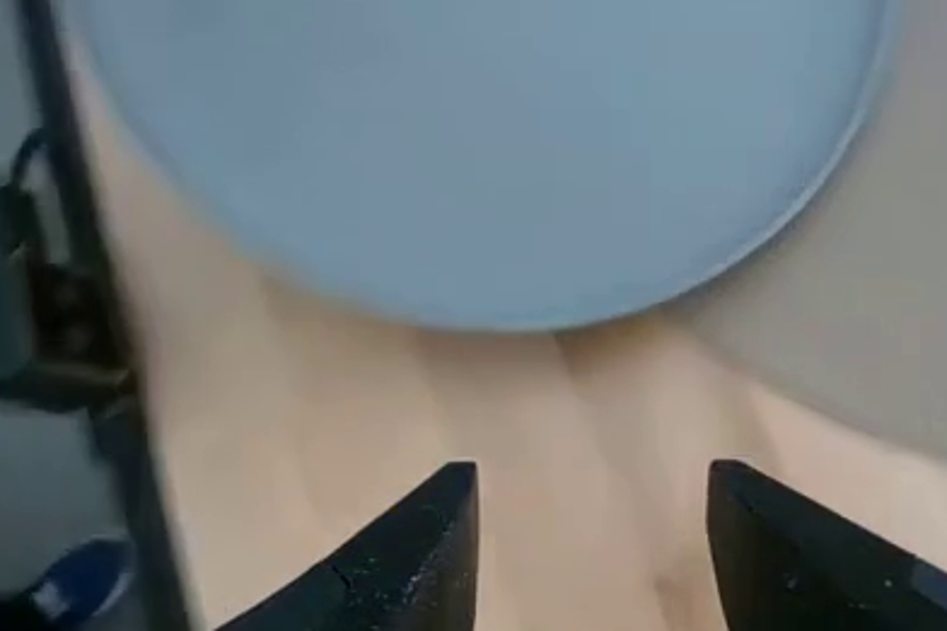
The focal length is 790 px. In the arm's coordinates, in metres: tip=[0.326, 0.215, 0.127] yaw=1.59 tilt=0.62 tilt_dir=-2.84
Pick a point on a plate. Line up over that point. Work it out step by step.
Plate: pixel (489, 110)
Going straight down, the gripper lands at: (653, 522)
Gap right in the picture ~ -0.052 m
Gap up in the picture ~ 0.141 m
Picture right, in the arm's axes = (cos(yaw), sin(yaw)) = (cos(1.59), sin(1.59)) = (-0.019, 1.000)
Picture up, in the arm's axes = (-sin(yaw), cos(yaw)) = (-1.000, -0.019)
Move = gap right * picture right + gap up * picture up = -0.052 * (-0.019, 1.000) + 0.141 * (-1.000, -0.019) = (-0.140, -0.055) m
New position = tip + move = (0.326, 0.215) + (-0.140, -0.055) = (0.186, 0.160) m
Length of the move = sqrt((-0.140)**2 + (-0.055)**2) = 0.150 m
Lined up before the move (within 0.02 m)? 0.150 >= 0.02, so no
